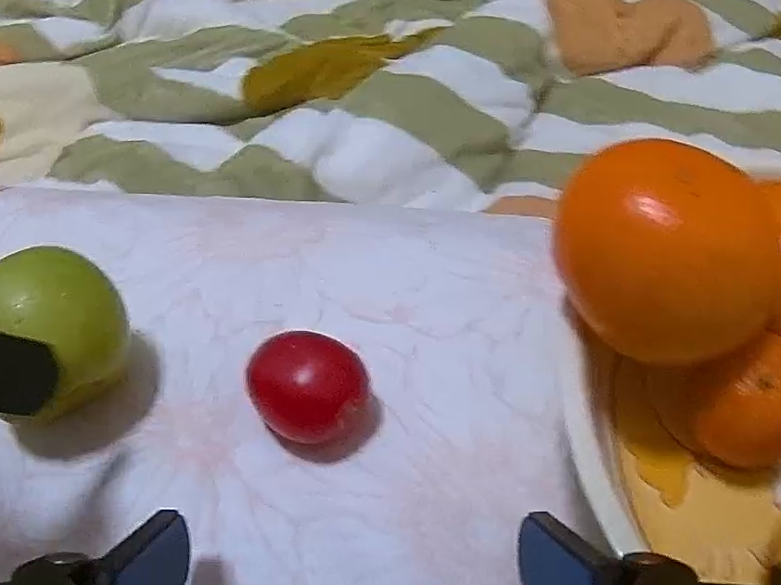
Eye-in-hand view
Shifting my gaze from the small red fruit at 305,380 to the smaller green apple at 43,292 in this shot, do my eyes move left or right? left
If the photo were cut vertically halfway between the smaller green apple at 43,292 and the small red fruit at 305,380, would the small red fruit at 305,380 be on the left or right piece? right
